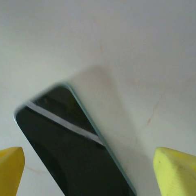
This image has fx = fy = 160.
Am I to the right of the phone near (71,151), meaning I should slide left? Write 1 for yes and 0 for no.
1
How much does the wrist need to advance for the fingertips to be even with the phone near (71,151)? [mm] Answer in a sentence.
Along the gripper's pointing direction, the phone near (71,151) lies ahead of the fingertips by 54 millimetres.
